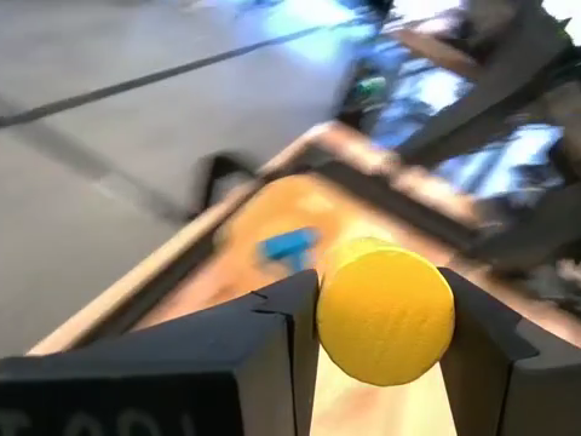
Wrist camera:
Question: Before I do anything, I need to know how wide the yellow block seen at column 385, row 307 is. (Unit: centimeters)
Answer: 2.9 cm

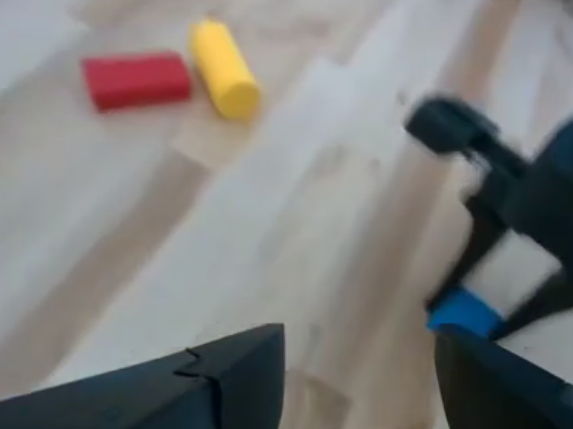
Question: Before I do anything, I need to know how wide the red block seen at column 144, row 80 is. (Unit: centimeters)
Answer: 3.1 cm

